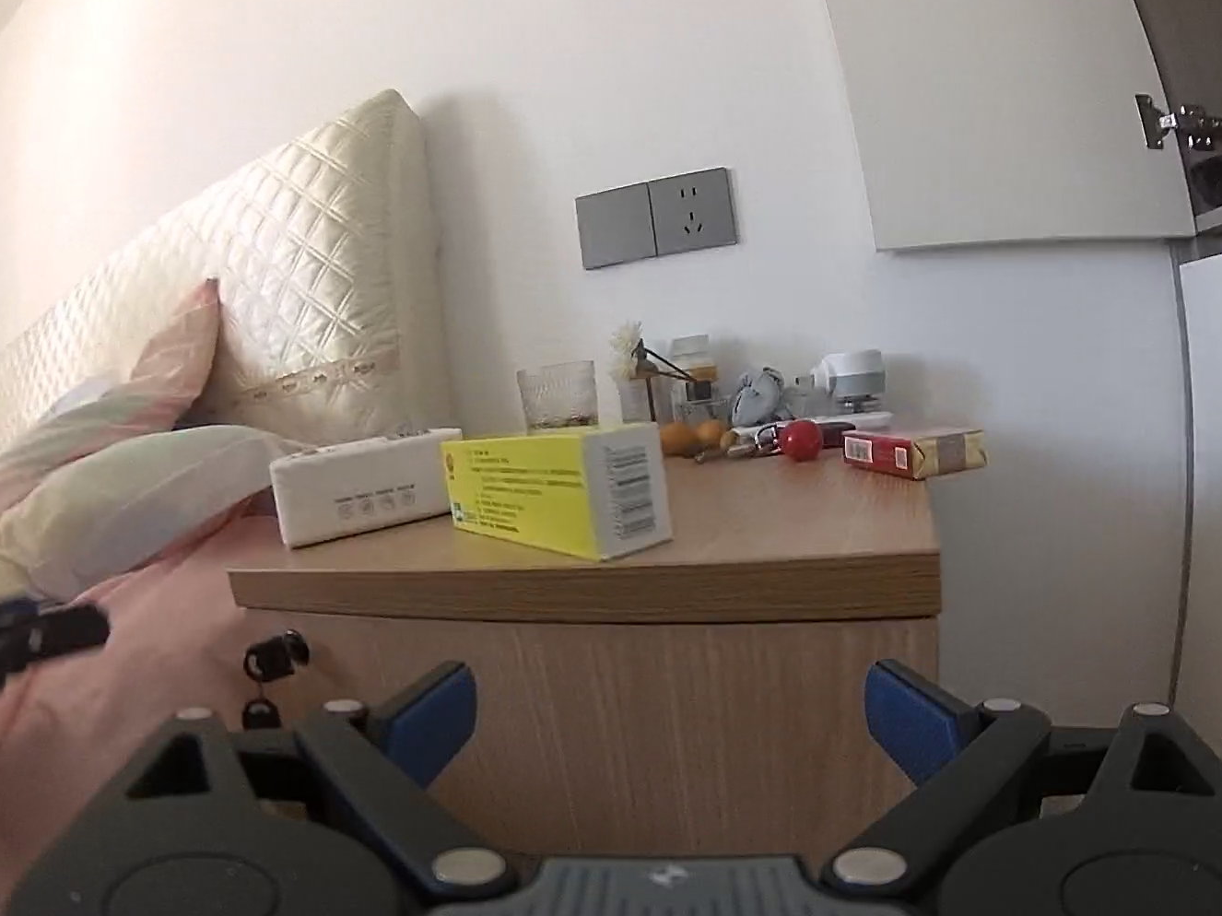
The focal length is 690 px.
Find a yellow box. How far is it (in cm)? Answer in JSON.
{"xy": [585, 490], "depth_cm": 27.0}
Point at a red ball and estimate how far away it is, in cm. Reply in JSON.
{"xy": [800, 440], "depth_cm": 46.8}
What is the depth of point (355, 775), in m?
0.071
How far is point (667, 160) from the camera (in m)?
0.665
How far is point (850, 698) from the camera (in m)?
0.254
